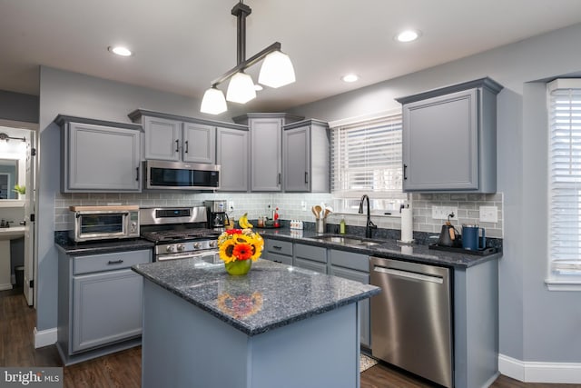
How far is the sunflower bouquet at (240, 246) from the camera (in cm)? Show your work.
Edge pixels: (217, 246), (264, 246)
Actual size: about 24.9 cm
Size in the image = 264 - 217 = 47 px
Focal length: about 340 px
Depth = focal length * actual size / size in the image = 340 * 24.9 / 47 = 180.1 cm
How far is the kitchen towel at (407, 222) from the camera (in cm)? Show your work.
Edge pixels: (406, 207), (407, 243)
Actual size: about 33.6 cm
Size in the image = sqrt((407 - 406)^2 + (243 - 207)^2) = 36 px
Depth = focal length * actual size / size in the image = 340 * 33.6 / 36 = 317.3 cm
